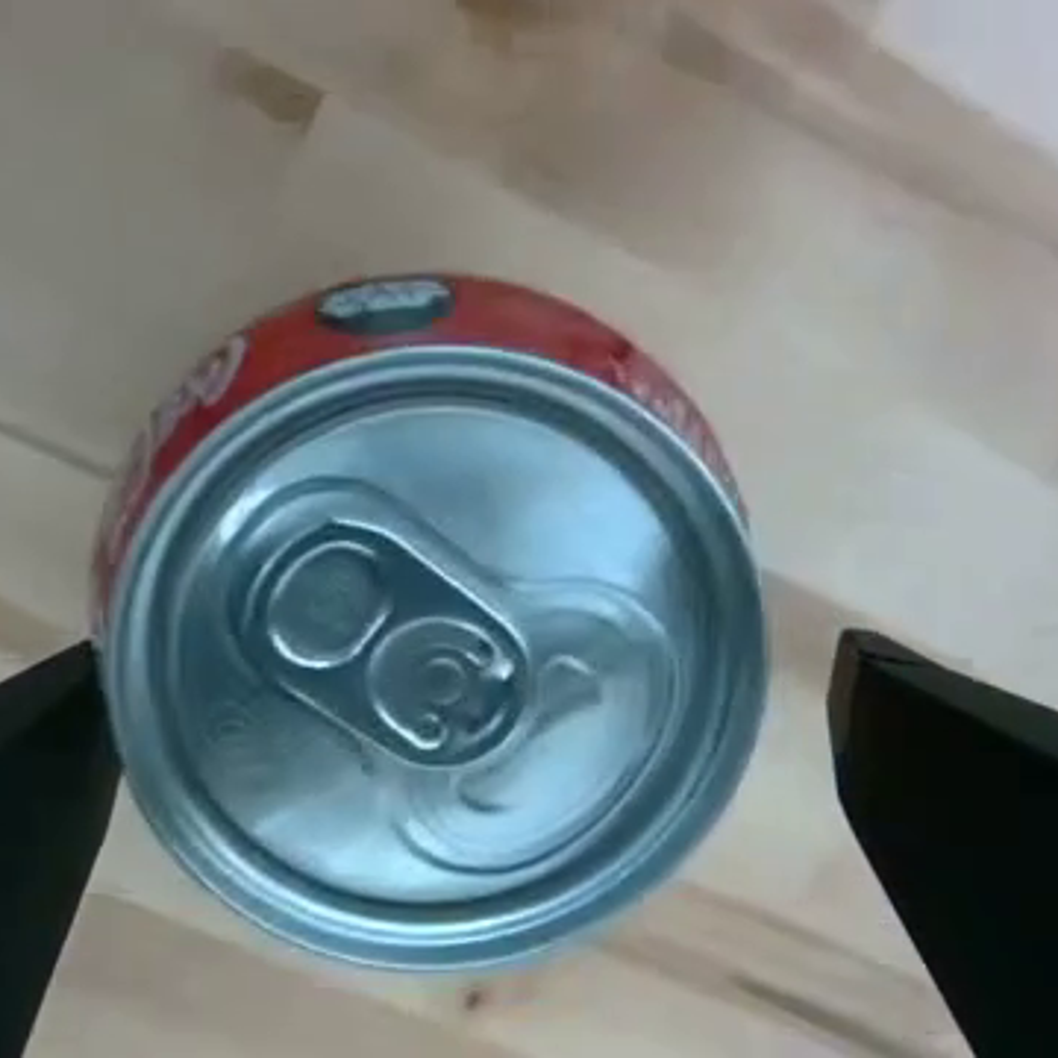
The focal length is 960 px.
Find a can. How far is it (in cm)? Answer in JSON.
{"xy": [430, 627], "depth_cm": 9.4}
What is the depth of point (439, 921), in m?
0.10
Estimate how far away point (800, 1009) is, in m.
0.23
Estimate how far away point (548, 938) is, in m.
0.10
